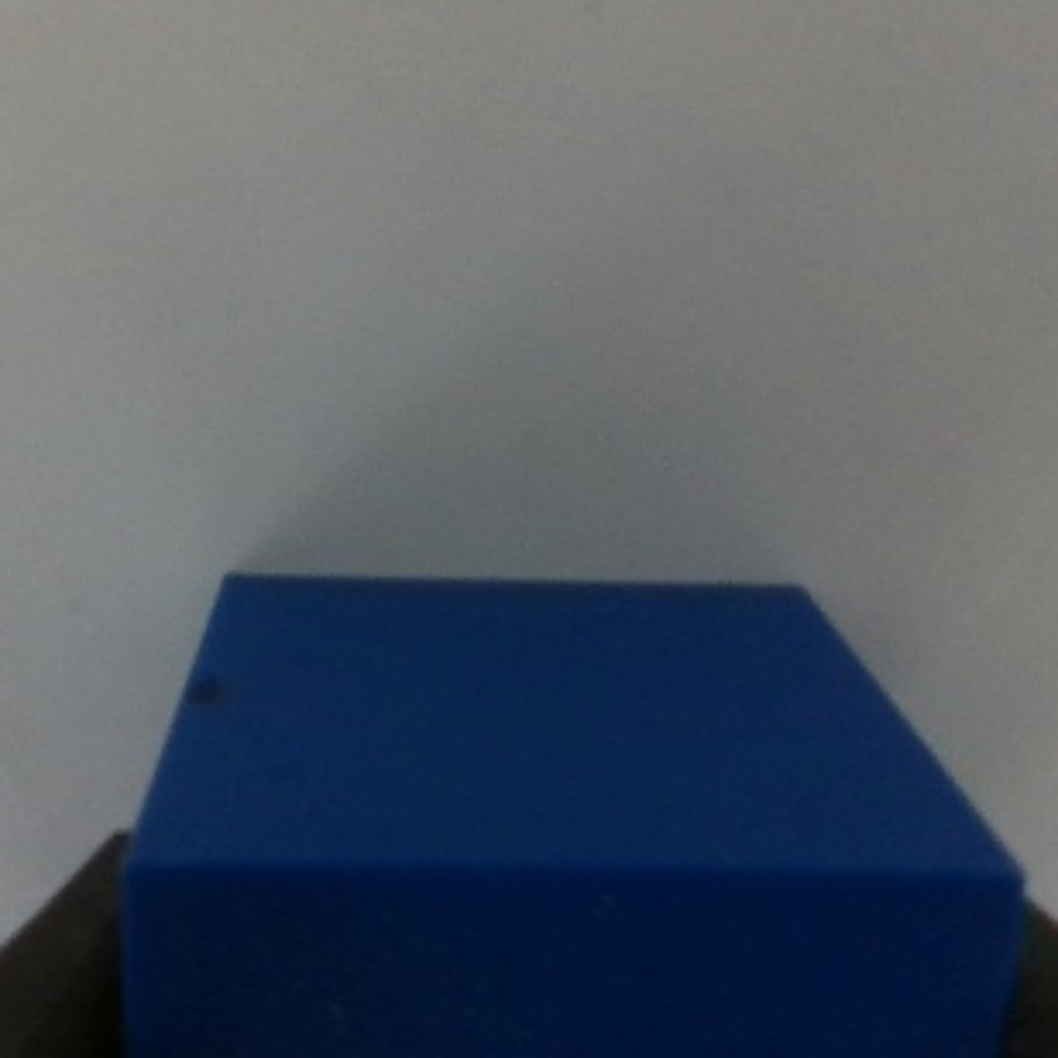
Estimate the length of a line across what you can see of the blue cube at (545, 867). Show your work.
Actual size: about 5.3 cm
Endpoints: (125, 867), (1015, 867)
Size in the image = 1015 - 125 = 890 px
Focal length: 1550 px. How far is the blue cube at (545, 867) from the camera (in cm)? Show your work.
Depth = focal length * actual size / size in the image = 1550 * 5.3 / 890 = 9.2 cm
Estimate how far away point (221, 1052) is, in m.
0.09
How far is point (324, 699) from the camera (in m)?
0.12
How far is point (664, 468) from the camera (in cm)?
14.0
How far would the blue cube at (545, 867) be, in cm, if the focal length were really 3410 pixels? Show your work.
Depth = focal length * actual size / size in the image = 3410 * 5.3 / 890 = 20.3 cm
